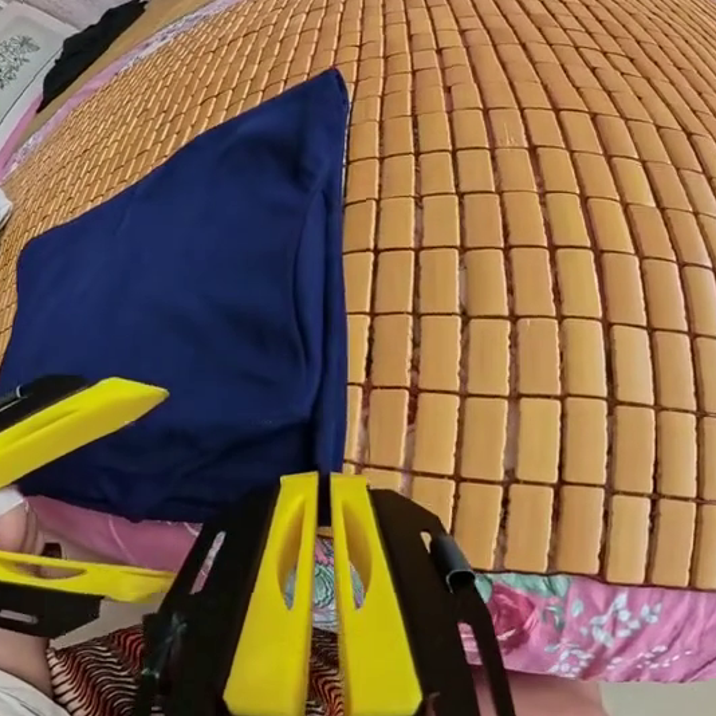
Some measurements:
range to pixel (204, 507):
198 mm
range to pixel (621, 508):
138 mm
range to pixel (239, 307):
230 mm
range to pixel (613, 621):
123 mm
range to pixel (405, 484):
175 mm
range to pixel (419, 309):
202 mm
